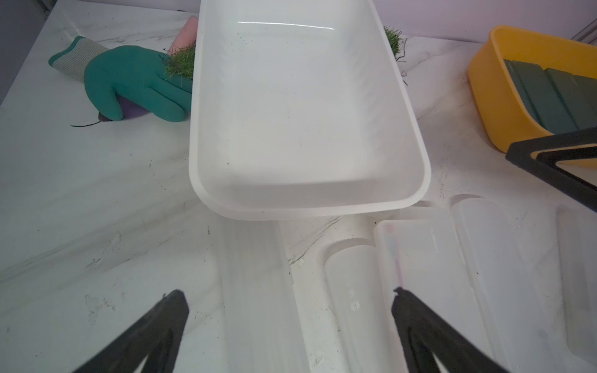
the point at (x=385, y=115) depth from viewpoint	11.2 inches
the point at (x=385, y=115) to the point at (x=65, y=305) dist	16.5 inches
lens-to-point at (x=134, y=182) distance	10.6 inches
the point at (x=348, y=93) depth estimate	13.5 inches
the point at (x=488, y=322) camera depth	10.3 inches
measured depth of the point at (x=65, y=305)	8.4 inches
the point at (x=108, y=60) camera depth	12.0 inches
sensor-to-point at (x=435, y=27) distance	19.2 inches
